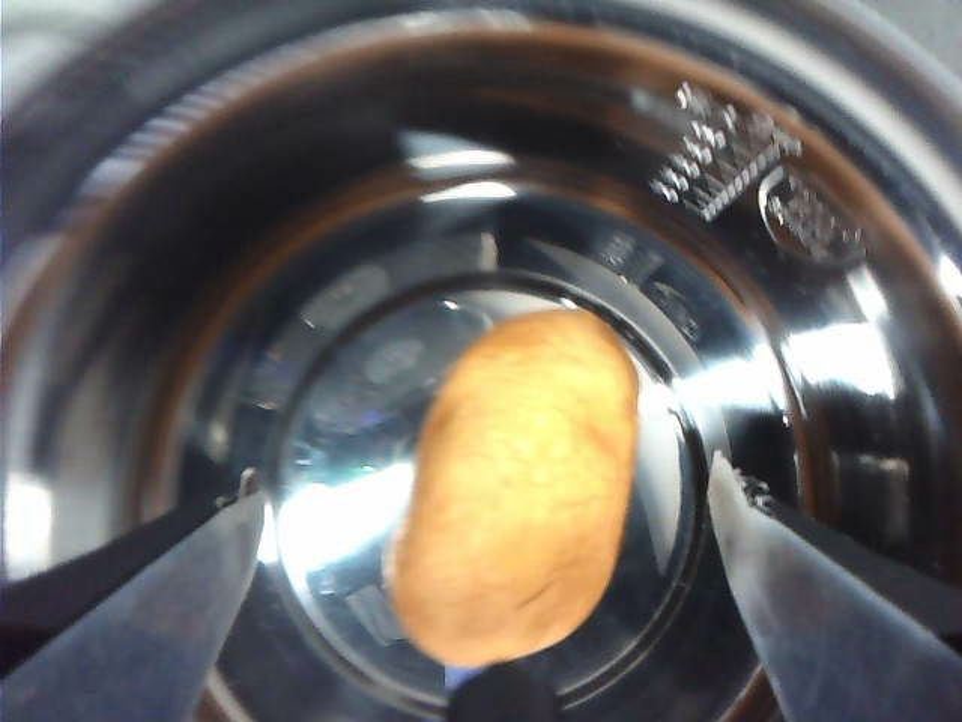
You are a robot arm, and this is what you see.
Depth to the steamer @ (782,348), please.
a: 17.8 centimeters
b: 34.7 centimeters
a
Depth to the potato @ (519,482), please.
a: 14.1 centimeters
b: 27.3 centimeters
a
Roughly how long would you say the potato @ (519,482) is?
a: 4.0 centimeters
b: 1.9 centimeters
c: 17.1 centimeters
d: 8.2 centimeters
d
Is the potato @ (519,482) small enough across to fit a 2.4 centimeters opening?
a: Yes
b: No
b
